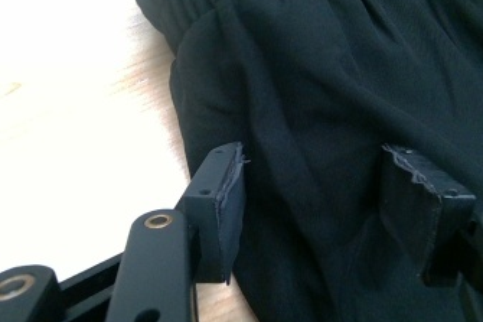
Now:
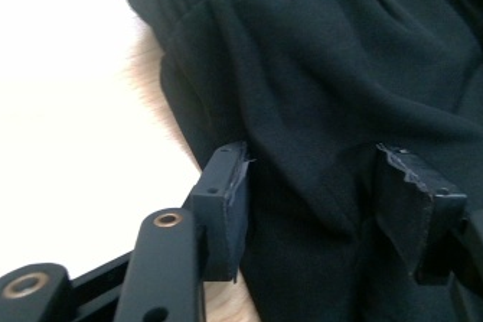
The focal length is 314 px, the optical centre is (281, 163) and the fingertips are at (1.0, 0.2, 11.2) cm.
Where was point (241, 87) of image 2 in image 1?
[246, 90]
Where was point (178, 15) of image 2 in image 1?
[188, 23]
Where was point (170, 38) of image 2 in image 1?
[181, 44]
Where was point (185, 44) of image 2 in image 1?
[195, 49]
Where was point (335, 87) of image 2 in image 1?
[334, 89]
